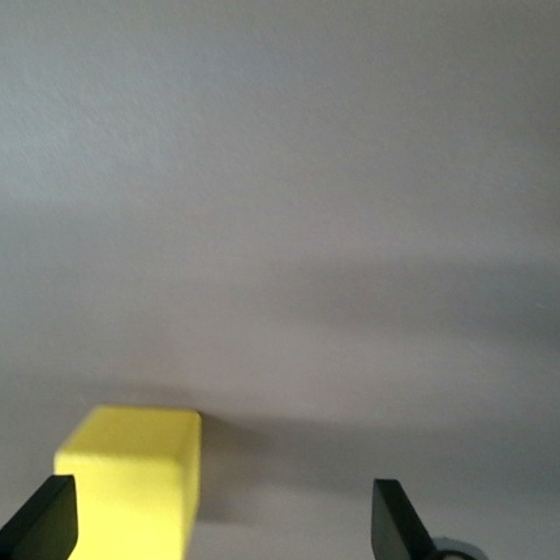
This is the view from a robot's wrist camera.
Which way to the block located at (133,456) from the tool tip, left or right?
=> left
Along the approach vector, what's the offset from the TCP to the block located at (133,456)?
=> 3.0 centimetres
